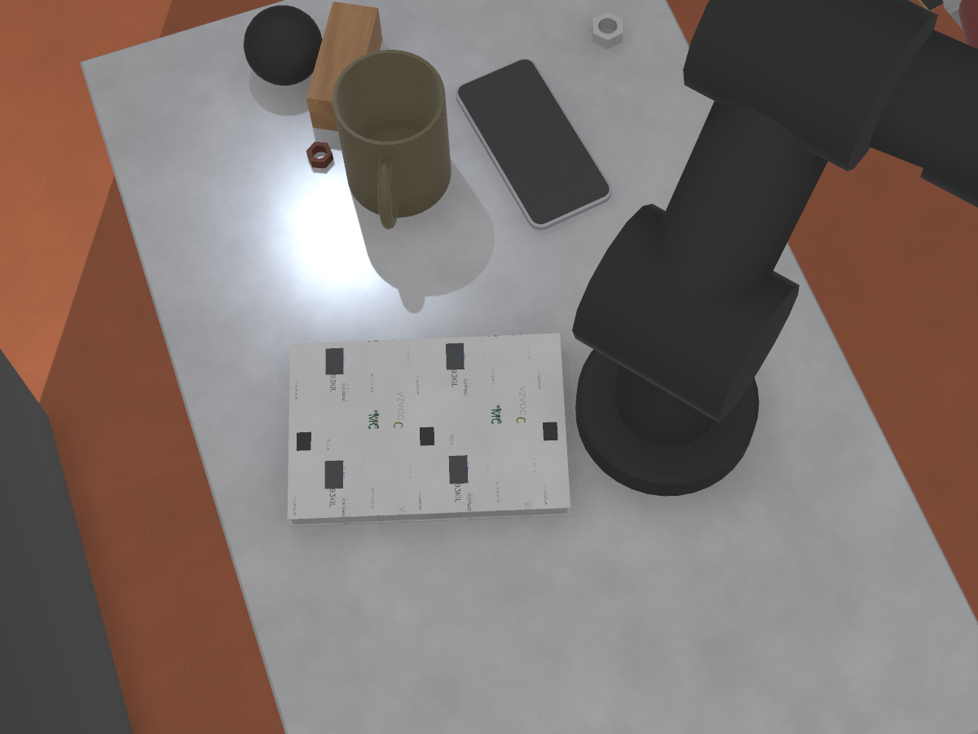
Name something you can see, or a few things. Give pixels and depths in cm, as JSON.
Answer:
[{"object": "nut", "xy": [319, 148], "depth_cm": 134.0}, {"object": "ball", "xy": [282, 45], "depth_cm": 131.7}]

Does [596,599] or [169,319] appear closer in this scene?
[596,599]

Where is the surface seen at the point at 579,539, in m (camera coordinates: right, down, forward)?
(0.068, 0.130, 1.200)

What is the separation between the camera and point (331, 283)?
129.4 cm

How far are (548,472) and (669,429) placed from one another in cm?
10.2

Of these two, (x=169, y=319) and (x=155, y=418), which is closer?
(x=169, y=319)

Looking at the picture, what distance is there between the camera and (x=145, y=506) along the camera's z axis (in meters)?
1.915

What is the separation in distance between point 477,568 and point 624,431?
5.93 inches

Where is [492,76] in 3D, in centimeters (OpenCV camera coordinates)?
(0.3, -24.8, 136.3)

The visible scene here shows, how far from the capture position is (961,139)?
981 millimetres

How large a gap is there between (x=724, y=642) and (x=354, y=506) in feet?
0.952

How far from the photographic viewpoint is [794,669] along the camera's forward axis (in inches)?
45.53

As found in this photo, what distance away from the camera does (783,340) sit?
4.148 ft

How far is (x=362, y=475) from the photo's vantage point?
3.956 feet

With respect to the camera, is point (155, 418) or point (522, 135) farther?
point (155, 418)

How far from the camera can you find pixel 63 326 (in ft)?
6.615

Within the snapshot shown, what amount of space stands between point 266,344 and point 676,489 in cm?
34.4

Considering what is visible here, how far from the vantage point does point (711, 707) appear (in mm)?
1146
